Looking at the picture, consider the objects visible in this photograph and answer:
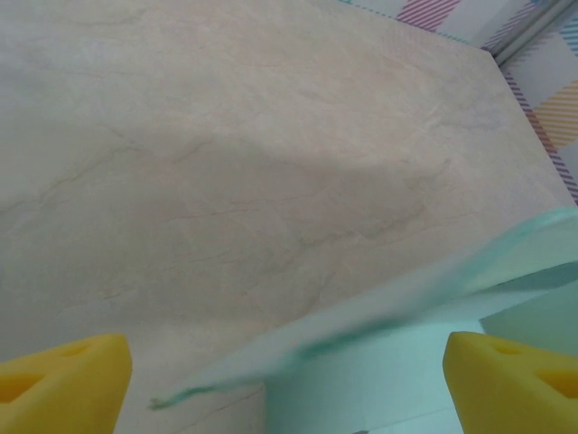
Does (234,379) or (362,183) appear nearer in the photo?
(234,379)

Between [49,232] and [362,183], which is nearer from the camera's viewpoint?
[49,232]

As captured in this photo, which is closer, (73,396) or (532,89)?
(73,396)

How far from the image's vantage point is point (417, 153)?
389 millimetres

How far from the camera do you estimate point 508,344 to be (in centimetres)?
8.2

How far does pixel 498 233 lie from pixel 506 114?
246 millimetres

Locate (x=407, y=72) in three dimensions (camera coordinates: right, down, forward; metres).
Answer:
(0.161, -0.189, 0.459)

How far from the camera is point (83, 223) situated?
212 mm

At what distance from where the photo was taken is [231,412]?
0.201 m

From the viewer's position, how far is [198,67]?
307 mm

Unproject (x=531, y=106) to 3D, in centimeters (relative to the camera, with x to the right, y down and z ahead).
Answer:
(43.7, -19.7, 62.0)

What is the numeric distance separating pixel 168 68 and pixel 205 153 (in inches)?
3.36

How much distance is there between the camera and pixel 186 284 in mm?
222

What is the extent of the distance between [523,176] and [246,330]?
438 millimetres

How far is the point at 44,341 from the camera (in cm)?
17.9

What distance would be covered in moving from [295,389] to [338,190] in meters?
0.166

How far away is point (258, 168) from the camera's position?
0.941 feet

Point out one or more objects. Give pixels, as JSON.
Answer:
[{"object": "box", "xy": [407, 303]}]
